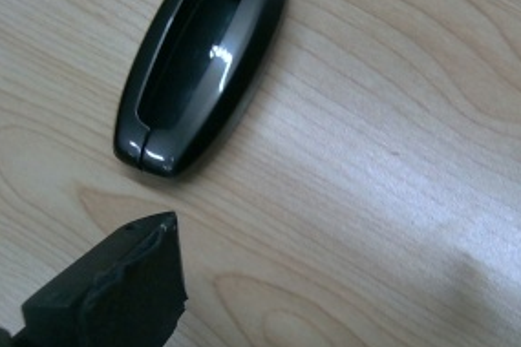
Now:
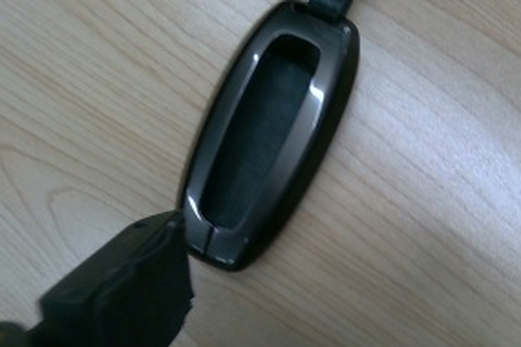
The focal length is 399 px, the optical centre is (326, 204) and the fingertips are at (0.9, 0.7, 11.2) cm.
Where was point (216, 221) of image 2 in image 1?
[153, 125]
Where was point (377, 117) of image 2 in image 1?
[310, 39]
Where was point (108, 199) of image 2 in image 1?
[51, 133]
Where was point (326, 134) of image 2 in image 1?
[257, 53]
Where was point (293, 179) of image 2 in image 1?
[226, 92]
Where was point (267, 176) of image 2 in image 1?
[199, 85]
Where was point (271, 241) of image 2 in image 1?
[210, 154]
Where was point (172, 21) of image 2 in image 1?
out of view
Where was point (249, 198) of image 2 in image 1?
[184, 103]
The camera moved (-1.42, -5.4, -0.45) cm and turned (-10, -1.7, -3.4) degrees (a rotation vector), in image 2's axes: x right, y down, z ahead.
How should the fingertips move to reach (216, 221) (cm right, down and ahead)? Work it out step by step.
Match in image 1: (153, 125)
Lens distortion: small
With the camera's turn undone = (153, 125) rotated by (10, 1.7, 3.4) degrees = (165, 40)
Disparity in y = 40 - 221 = -181 px
Pixels from centre = 40 - 204 = -164 px
Depth = (focal length * move down - pixels from centre * move ahead) / disparity = (399 * (-5.4) - (-164) * (-0.45)) / (-181) = (-2154.6 - 73.8) / (-181) = -2228.4 / (-181) = 12.3 cm
Right of the camera = (x - centre x) * depth / focal length = (216 - 326) * 12.3 / 399 = -3.4 cm
Down from the camera = (y - centre y) * depth / focal length = (221 - 204) * 12.3 / 399 = 0.5 cm
From the fingertips = (right, down, depth) - fingertips = (-3.4, 0.5, 12.3) - (0.9, 0.7, 11.2) = (-4.3, -0.2, 1.1) cm
If I closed now, would that point be between the fingertips? maybe
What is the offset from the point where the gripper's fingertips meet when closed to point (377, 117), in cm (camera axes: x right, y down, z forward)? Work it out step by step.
Match in image 1: (310, 39)
Lens distortion: small
With the camera's turn undone = (310, 39) rotated by (10, 1.7, 3.4) degrees = (334, -50)
Disparity in y = -50 - 117 = -167 px
Pixels from centre = -50 - 204 = -254 px
Depth = (focal length * move down - pixels from centre * move ahead) / disparity = (399 * (-5.4) - (-254) * (-0.45)) / (-167) = (-2154.6 - 114.3) / (-167) = -2268.9 / (-167) = 13.6 cm
Right of the camera = (x - centre x) * depth / focal length = (377 - 326) * 13.6 / 399 = 1.7 cm
Down from the camera = (y - centre y) * depth / focal length = (117 - 204) * 13.6 / 399 = -3.0 cm
From the fingertips = (right, down, depth) - fingertips = (1.7, -3.0, 13.6) - (0.9, 0.7, 11.2) = (0.8, -3.7, 2.4) cm
If I closed now, would that point be between the fingertips? no
